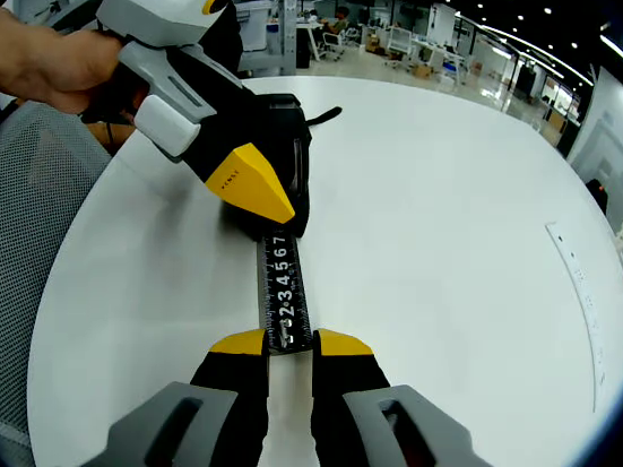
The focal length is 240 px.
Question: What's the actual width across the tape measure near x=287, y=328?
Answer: about 0.022 meters

